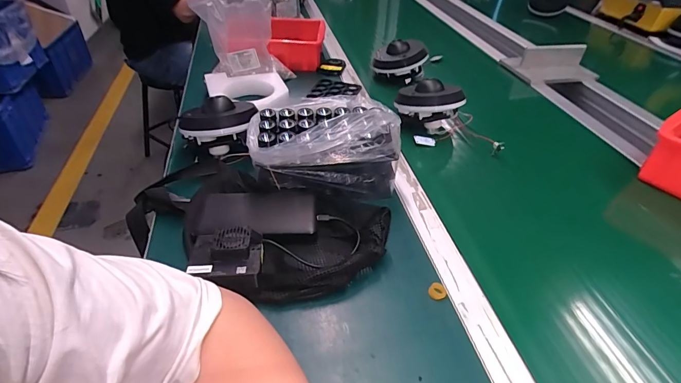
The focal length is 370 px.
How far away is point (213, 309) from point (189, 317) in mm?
26

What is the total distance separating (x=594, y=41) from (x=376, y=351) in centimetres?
156.8

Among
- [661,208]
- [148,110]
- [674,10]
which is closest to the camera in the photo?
[661,208]

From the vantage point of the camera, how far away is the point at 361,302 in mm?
430

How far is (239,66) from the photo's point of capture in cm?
79.2

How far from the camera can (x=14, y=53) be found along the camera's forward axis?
1.595 metres

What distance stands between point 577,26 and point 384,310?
4.961 ft

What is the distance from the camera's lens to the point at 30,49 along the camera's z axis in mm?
1704

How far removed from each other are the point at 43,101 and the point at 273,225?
2.135 meters

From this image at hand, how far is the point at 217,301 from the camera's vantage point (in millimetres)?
331

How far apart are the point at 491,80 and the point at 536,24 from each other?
2.083 ft

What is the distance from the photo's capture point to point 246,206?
1.641 feet

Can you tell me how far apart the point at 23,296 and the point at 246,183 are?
344 millimetres

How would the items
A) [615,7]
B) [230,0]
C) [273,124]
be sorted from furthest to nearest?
[615,7] > [230,0] > [273,124]

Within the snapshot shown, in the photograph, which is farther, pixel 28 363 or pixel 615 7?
pixel 615 7

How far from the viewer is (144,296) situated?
27.3 cm

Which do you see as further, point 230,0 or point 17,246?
point 230,0

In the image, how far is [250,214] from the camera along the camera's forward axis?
49.8cm

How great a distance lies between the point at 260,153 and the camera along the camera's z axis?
1.568 feet

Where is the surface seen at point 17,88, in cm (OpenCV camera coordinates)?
(-144.0, -46.0, 167.0)

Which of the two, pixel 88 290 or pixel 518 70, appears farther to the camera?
pixel 518 70

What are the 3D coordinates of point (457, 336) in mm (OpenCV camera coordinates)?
(124, 153, 397)

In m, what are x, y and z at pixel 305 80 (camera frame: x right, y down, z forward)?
(-0.078, -0.249, 0.838)
